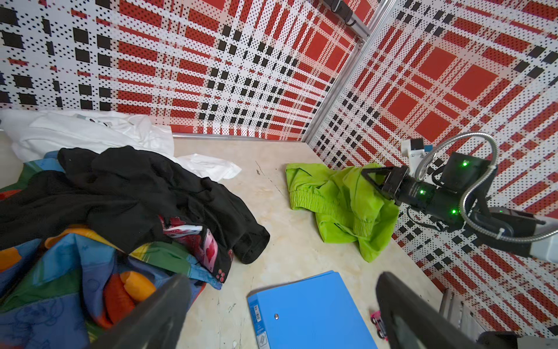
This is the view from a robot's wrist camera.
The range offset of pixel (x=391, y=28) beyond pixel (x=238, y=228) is 15.8 in.
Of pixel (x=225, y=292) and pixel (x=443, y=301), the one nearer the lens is pixel (x=225, y=292).
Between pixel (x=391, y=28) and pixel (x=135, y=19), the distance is 30.0 in.
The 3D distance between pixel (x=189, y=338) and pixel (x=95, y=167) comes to 9.2 in.
